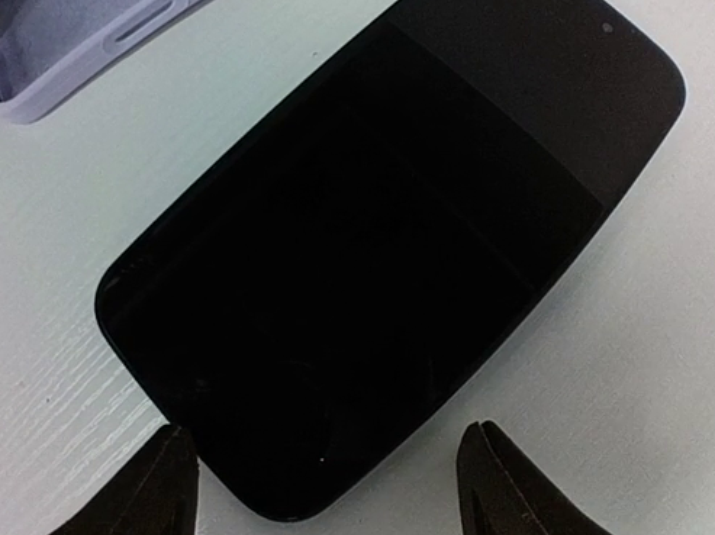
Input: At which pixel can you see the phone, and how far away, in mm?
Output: column 386, row 226, 103 millimetres
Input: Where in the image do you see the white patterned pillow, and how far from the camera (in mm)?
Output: This image doesn't seem to have a white patterned pillow in it.
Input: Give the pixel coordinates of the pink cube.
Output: I can't answer that: there isn't a pink cube in the photo.
